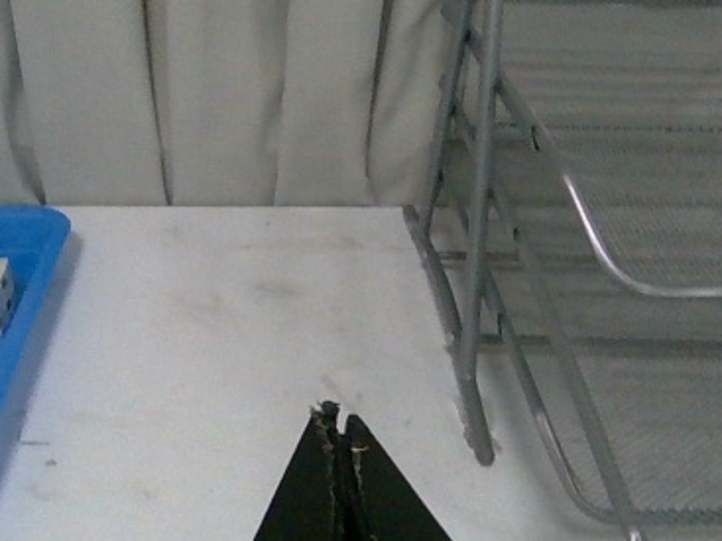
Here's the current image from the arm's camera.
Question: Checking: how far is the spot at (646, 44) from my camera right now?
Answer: 605 millimeters or so.

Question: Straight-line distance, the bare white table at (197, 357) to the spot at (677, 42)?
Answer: Looks like 418 millimeters.

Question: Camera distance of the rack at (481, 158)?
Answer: Roughly 461 millimeters from the viewpoint.

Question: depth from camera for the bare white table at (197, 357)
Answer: 512 millimeters.

